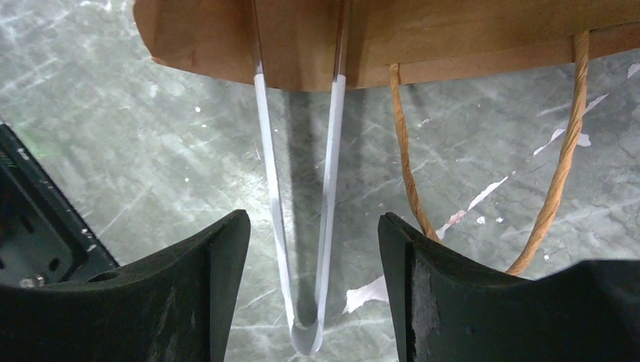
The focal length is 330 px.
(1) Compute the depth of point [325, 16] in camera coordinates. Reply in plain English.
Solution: The range from the camera to point [325, 16] is 6.6 inches.
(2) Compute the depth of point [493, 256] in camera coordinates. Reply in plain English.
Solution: The range from the camera to point [493, 256] is 6.7 inches.
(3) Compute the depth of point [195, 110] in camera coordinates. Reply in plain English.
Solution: The range from the camera to point [195, 110] is 7.9 inches.
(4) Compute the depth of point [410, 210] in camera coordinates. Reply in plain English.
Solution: The range from the camera to point [410, 210] is 7.0 inches.
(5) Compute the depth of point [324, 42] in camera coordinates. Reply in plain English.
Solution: The range from the camera to point [324, 42] is 6.8 inches.
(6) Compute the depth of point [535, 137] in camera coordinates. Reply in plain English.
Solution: The range from the camera to point [535, 137] is 6.4 inches.
